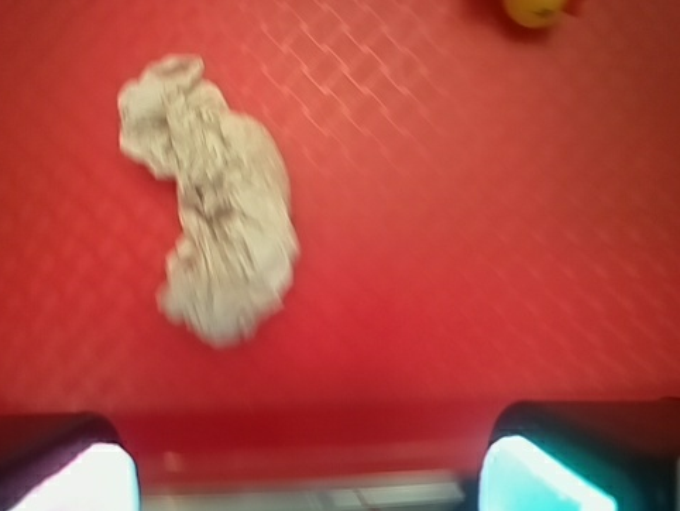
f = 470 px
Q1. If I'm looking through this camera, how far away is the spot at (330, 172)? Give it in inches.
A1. about 5.6in

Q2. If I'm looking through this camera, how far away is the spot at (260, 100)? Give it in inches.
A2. about 5.4in

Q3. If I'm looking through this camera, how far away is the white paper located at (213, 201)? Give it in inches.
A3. about 4.6in

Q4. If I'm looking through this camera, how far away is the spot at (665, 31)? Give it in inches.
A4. about 6.1in

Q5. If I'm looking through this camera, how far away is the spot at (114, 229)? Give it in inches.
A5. about 5.3in

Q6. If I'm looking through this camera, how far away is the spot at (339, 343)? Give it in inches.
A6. about 5.8in

